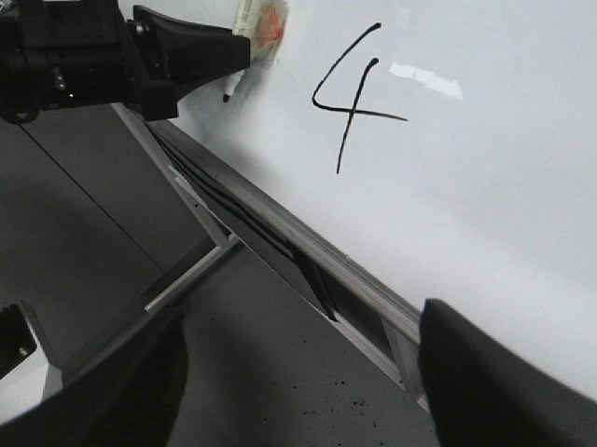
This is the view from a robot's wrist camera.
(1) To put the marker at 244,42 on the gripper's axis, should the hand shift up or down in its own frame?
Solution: Up
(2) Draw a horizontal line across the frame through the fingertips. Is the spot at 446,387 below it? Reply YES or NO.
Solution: YES
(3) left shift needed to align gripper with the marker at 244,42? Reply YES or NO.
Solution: YES
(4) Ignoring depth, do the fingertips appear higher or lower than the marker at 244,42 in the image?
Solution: Lower
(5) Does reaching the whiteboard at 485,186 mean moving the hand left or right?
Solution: Right
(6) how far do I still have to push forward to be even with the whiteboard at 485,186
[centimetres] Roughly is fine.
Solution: 13 centimetres
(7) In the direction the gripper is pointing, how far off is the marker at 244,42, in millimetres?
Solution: 246 millimetres
